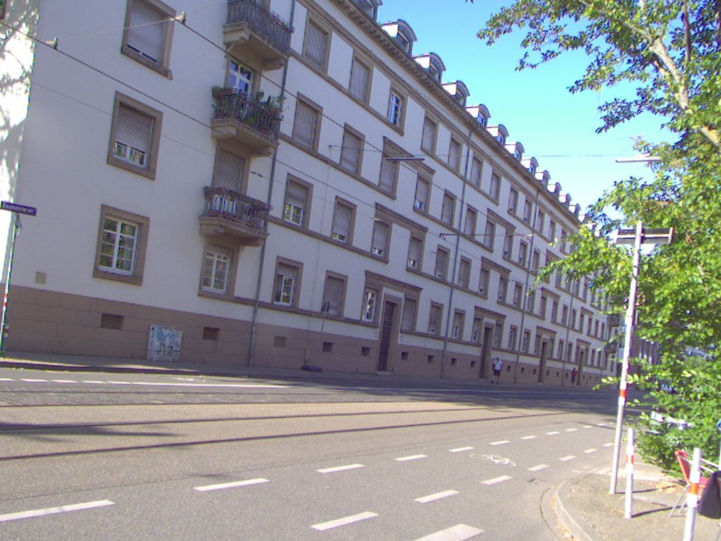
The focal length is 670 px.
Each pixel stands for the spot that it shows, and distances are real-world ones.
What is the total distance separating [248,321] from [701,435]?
18.3 m

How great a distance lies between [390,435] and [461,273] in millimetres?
31200

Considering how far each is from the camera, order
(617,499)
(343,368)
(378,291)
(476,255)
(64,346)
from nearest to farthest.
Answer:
1. (617,499)
2. (64,346)
3. (343,368)
4. (378,291)
5. (476,255)

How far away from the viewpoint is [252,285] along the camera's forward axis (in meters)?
25.2

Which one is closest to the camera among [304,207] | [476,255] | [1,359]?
[1,359]

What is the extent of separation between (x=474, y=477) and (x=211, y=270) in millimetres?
16700

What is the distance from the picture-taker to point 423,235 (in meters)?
37.2

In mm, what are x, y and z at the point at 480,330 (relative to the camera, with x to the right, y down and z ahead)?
(8178, 3930, 45672)

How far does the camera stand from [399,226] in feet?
114

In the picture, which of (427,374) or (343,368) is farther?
(427,374)

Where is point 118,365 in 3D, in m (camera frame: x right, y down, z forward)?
(-6.79, 2.56, 18.47)

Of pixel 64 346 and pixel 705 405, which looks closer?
pixel 705 405

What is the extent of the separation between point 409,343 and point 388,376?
3250mm

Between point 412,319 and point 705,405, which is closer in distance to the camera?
point 705,405

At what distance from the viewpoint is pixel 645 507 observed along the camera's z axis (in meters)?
7.79

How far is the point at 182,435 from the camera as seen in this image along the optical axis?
893 centimetres

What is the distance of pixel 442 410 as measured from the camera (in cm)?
1860

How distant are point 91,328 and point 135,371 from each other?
2.21m

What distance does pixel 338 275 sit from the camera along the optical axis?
1189 inches

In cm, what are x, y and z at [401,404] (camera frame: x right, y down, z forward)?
(115, 365, 1866)

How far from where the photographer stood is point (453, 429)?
1425 cm

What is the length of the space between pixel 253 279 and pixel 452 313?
1878 centimetres

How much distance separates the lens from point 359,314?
3188cm
